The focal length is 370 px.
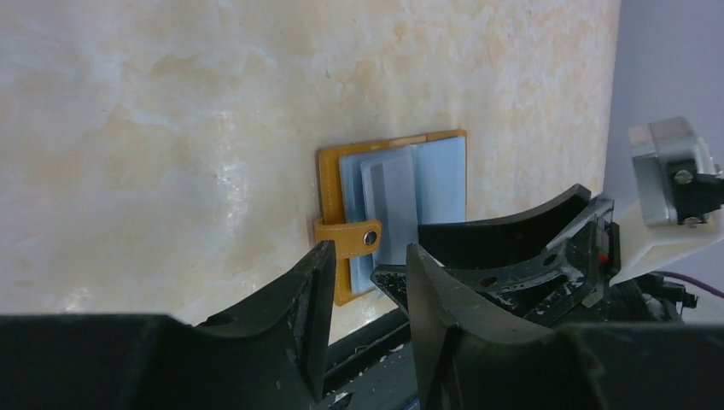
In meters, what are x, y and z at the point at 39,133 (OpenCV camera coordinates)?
(-0.123, -0.027, 0.137)

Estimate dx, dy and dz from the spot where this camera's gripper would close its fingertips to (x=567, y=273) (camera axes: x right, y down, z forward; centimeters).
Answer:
(8.6, 1.0, 1.0)

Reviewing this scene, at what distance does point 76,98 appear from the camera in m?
0.143

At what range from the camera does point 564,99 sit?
47.2 cm

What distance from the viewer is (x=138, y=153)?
0.160 meters

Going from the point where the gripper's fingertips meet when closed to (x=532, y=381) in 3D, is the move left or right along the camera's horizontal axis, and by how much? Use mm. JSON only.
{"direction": "right", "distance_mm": 17}

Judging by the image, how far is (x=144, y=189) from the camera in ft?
0.537

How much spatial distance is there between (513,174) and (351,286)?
0.245m

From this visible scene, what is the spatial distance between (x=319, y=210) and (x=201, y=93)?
94 mm

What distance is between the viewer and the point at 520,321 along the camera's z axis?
70mm

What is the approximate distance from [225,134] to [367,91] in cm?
10.1

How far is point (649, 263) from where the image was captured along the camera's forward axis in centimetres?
16.2

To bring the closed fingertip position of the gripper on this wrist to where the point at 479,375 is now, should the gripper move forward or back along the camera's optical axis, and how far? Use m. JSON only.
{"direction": "back", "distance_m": 0.098}

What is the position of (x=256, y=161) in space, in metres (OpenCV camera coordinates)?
(-0.060, -0.023, 0.198)

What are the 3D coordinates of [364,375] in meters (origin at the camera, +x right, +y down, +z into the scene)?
(-0.003, 0.130, 0.282)

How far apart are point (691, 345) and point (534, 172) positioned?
444 mm

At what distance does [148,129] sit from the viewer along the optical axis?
0.161 meters

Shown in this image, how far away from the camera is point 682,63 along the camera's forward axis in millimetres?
571

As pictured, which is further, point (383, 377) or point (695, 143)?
point (383, 377)

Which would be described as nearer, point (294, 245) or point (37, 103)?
point (37, 103)

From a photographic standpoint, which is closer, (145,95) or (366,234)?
(145,95)

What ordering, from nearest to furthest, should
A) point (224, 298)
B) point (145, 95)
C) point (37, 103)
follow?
point (37, 103) → point (145, 95) → point (224, 298)

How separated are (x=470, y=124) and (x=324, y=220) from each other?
0.587 feet

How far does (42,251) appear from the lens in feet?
0.467

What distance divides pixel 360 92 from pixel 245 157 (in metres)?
0.090

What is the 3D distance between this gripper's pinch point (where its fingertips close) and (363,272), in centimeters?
10.5

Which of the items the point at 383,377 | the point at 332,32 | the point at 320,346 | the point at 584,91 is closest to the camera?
the point at 320,346
